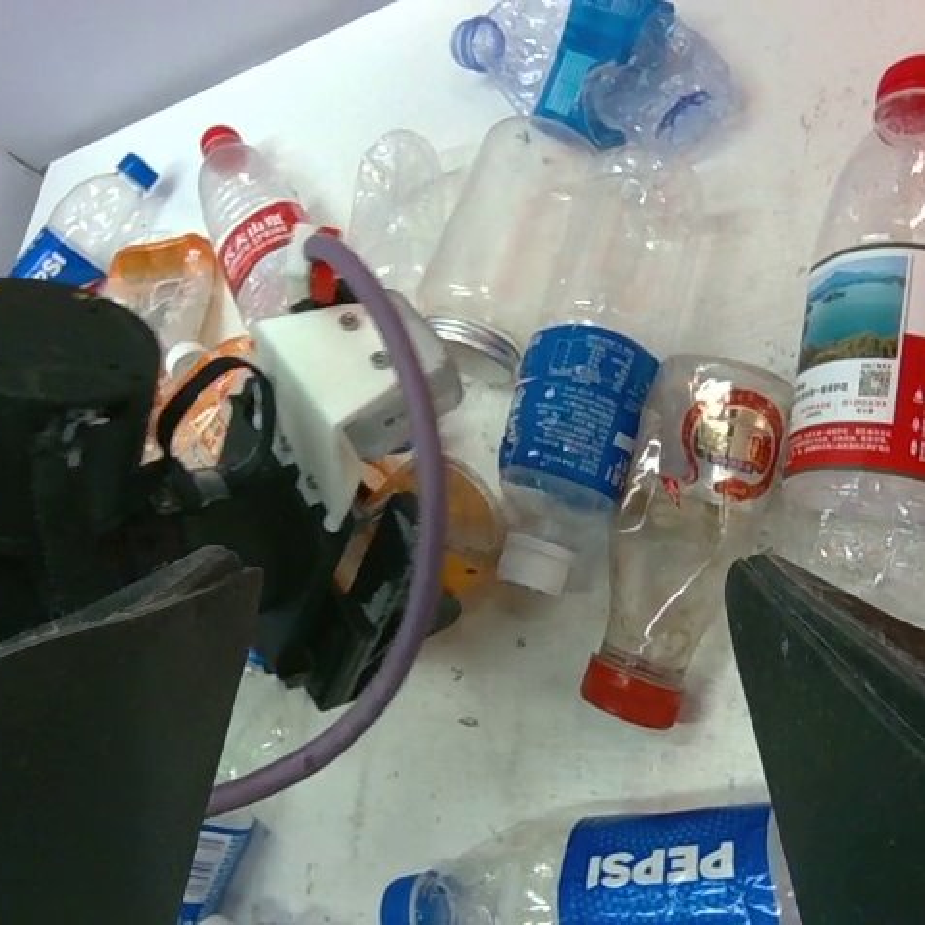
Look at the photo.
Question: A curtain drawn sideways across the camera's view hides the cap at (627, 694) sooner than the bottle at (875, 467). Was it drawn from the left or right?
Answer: left

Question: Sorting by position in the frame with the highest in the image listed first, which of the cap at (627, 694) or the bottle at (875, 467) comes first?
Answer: the bottle

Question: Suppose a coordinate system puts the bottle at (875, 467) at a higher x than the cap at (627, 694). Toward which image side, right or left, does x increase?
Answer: right

